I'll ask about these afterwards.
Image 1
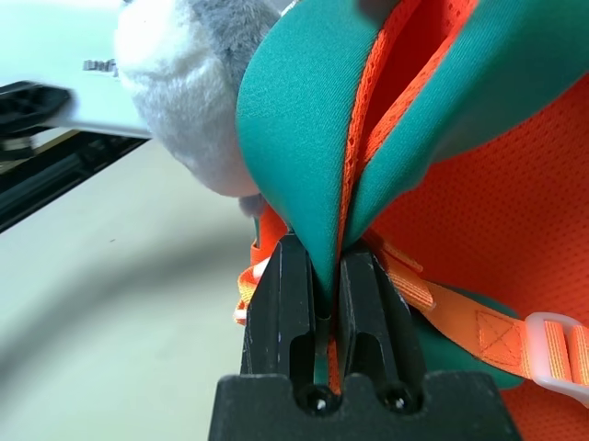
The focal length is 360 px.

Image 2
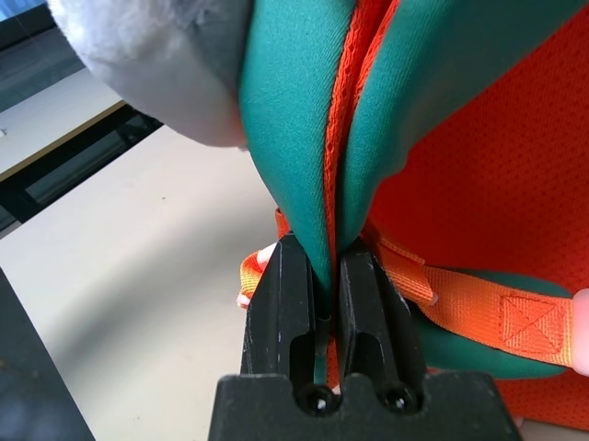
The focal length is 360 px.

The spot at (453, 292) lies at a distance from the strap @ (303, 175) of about eight centimetres.
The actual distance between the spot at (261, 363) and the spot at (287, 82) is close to seven centimetres.
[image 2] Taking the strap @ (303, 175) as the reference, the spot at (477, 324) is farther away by three centimetres.
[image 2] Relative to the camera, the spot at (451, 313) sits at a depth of thirteen centimetres.
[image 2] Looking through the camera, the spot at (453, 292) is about thirteen centimetres away.
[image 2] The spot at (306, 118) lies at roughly nine centimetres from the camera.
